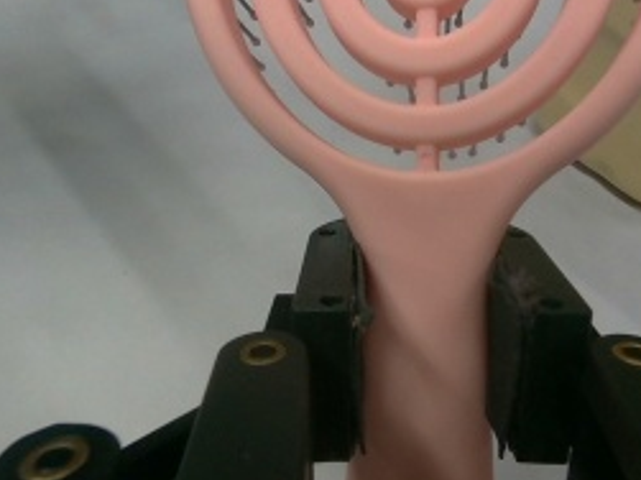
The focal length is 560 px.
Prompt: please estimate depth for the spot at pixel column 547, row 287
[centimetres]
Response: 7.7 cm

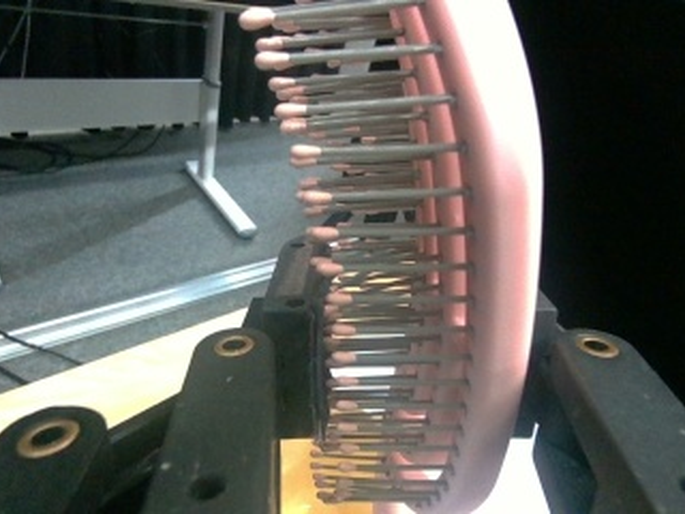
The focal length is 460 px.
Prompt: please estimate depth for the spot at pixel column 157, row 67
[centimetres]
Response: 163.9 cm

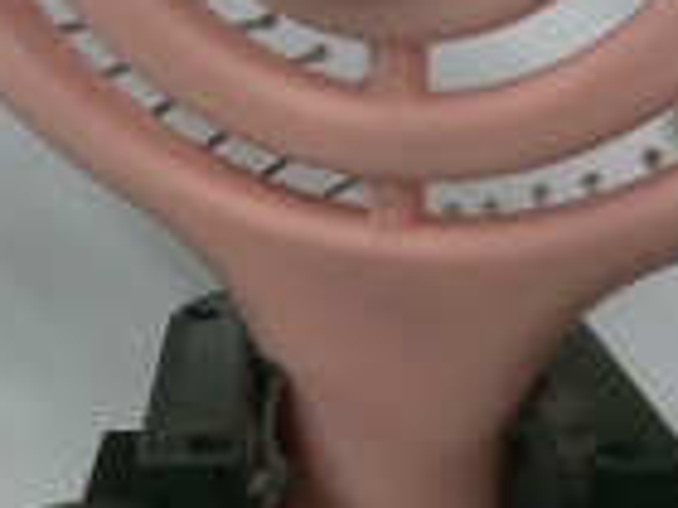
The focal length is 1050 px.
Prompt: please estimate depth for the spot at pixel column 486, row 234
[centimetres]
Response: 7.6 cm

